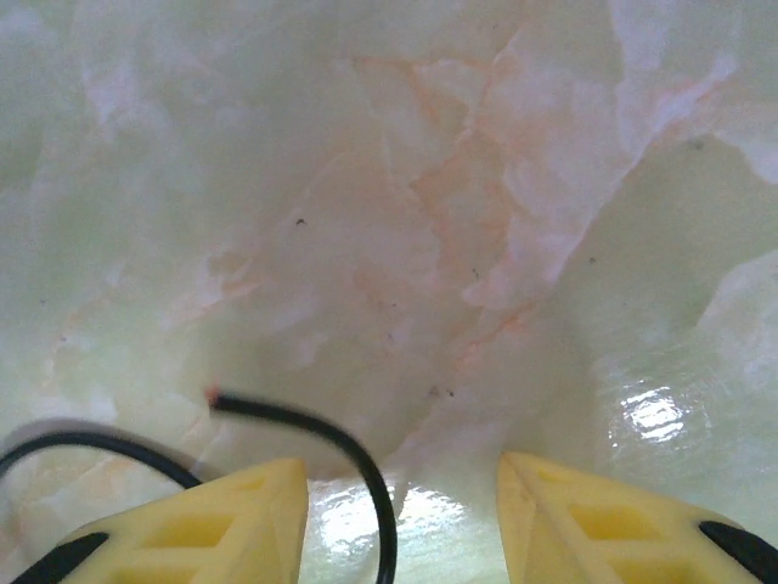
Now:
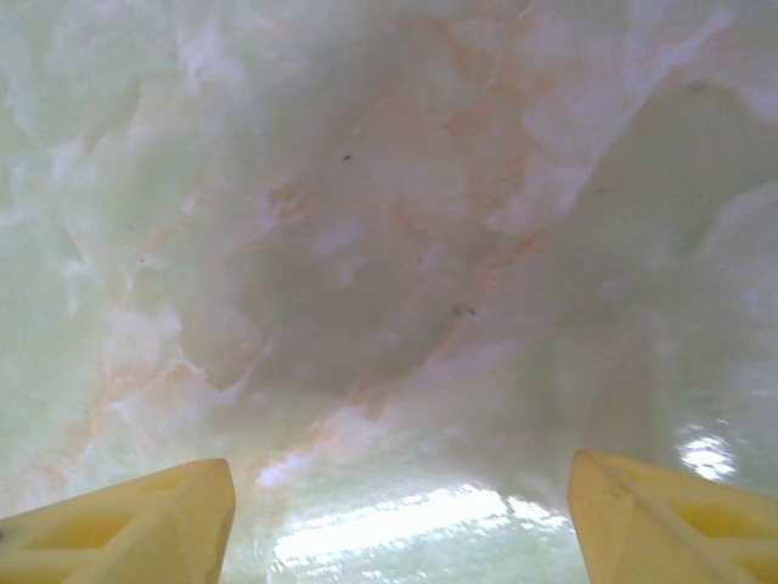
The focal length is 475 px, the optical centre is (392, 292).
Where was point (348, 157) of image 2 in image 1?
[300, 221]
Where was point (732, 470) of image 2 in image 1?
hidden
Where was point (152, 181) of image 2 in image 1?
[66, 248]
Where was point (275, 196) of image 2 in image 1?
[216, 266]
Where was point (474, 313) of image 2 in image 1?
[453, 394]
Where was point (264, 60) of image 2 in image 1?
[192, 105]
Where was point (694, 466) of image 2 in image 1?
hidden
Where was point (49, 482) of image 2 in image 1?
out of view
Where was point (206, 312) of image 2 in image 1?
[144, 396]
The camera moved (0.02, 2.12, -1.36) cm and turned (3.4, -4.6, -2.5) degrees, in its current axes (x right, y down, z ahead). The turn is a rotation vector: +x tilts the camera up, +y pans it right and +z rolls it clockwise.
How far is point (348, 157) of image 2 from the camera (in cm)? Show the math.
Same point in image 1: (300, 221)
Lens distortion: small
Corrected for the turn = (300, 221) rotated by (-3.4, 4.6, 2.5) degrees = (342, 247)
Shift in y = 247 − 157 = 90 px
Pixels from centre = 247 − 292 = -45 px
Depth = (focal length × move down − pixels from centre × move ahead) ÷ shift = (475 × 2.12 − (-45) × (-1.36)) ÷ 90 = (1007 − 61.2) ÷ 90 = 945.8 ÷ 90 = 10.5 cm
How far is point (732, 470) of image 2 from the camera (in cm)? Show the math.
Same point in image 1: hidden, so can't triangulate
Depth by eye ≈ 9.6 cm
